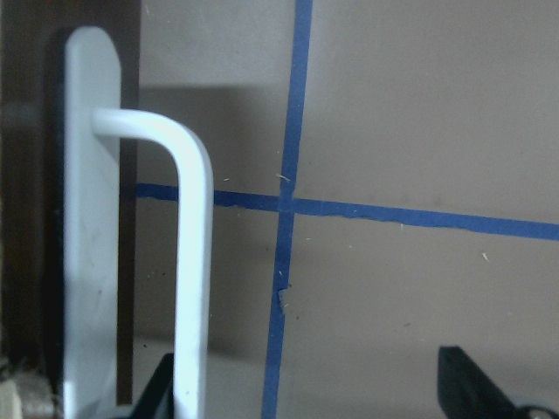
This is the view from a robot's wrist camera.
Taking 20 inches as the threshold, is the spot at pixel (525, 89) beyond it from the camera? nope
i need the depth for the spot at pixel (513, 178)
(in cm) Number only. 23.9
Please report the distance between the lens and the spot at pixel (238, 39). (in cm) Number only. 24.9
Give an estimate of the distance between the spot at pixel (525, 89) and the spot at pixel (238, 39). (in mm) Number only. 172
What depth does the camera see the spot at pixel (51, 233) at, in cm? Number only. 11.6
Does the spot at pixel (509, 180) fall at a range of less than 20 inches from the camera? yep
